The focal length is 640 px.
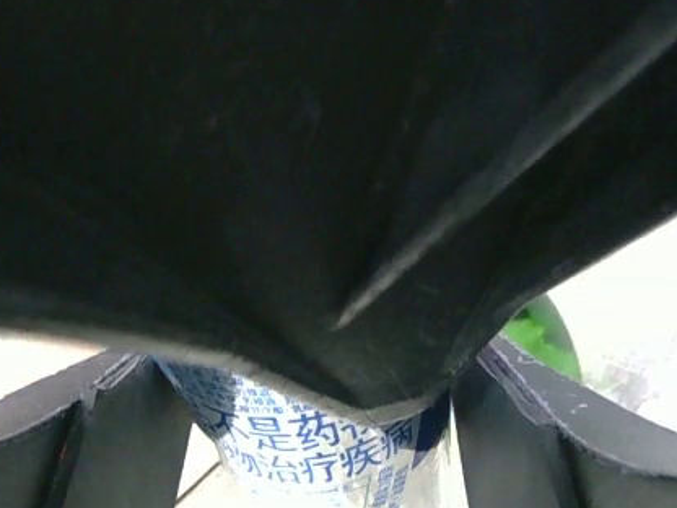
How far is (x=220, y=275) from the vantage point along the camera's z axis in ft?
0.17

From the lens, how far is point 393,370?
76mm

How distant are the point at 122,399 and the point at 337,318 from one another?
50mm

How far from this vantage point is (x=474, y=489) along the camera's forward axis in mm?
116

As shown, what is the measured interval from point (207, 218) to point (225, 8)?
1.5 cm

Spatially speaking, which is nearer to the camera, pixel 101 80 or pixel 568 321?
pixel 101 80

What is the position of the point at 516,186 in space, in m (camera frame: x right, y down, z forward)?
(0.017, -0.006, 0.059)

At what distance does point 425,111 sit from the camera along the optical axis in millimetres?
46

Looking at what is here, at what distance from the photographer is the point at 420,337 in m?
0.07

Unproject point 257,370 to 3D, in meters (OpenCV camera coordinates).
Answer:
(-0.008, 0.011, 0.063)

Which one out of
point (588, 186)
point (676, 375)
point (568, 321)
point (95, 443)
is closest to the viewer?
point (588, 186)

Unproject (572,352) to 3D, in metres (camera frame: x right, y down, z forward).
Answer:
(0.112, 0.047, 0.302)

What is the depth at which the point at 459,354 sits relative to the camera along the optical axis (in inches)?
3.22

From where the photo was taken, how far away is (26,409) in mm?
84

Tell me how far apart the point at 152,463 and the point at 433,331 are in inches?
2.57

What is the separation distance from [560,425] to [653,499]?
31mm

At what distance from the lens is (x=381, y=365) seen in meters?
0.07

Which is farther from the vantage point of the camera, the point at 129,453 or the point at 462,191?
the point at 129,453

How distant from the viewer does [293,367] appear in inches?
2.57

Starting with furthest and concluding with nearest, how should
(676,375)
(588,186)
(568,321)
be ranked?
(568,321), (676,375), (588,186)

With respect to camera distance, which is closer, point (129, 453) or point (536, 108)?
point (536, 108)

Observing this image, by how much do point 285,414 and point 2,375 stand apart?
52.5cm
